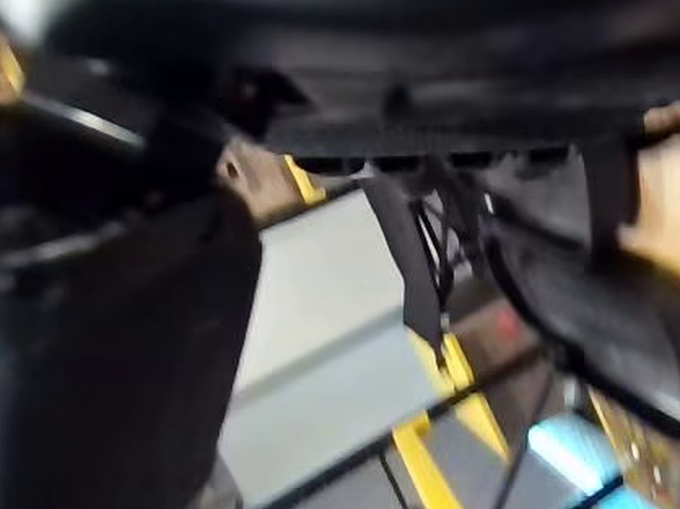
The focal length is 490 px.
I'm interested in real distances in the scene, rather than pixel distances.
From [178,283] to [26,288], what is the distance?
18mm

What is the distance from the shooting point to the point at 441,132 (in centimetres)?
7.6

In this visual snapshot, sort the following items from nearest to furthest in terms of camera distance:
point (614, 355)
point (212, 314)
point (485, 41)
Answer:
point (485, 41), point (212, 314), point (614, 355)

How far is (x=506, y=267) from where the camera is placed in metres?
0.541

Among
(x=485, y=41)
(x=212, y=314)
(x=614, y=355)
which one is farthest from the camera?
(x=614, y=355)

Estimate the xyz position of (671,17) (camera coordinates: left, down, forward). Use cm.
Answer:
(-3.2, -2.3, 4.5)

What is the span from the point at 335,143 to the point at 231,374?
43mm

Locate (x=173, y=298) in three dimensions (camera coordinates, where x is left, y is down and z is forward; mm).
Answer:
(21, 6, 63)

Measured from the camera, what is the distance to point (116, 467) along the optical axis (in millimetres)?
65

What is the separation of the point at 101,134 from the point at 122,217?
0.60 inches

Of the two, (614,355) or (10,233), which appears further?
(614,355)

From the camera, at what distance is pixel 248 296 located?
0.267 ft

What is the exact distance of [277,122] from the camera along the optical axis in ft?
0.243

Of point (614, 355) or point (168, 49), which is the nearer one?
point (168, 49)

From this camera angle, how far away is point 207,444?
0.084 metres

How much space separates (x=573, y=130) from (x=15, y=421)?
0.078 metres

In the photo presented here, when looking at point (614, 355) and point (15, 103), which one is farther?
point (614, 355)

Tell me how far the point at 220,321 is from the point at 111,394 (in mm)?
19

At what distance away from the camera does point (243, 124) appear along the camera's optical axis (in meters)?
0.071

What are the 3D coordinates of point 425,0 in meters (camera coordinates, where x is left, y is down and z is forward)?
(-0.008, -0.024, 0.046)

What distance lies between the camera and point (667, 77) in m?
0.052

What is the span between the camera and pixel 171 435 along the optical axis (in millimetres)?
74
